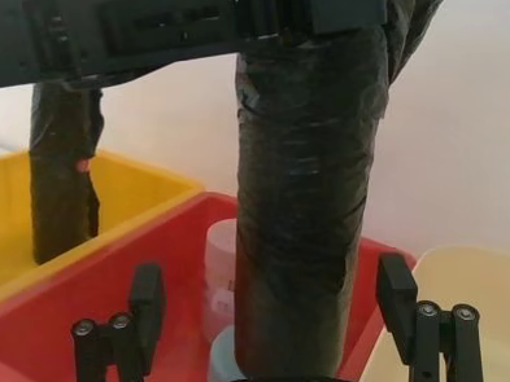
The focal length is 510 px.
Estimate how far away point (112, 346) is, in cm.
14.5
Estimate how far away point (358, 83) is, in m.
0.135
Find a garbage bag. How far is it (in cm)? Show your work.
Pixel: (66, 119)
Endpoints: (31, 172), (88, 175)
Size in pixels = sqrt((88 - 31)^2 + (175 - 172)^2) = 57 px
Physical size: about 4.2 cm
Depth = focal length * physical size / size in pixels = 510 * 4.2 / 57 = 37.6 cm
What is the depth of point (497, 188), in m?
0.402
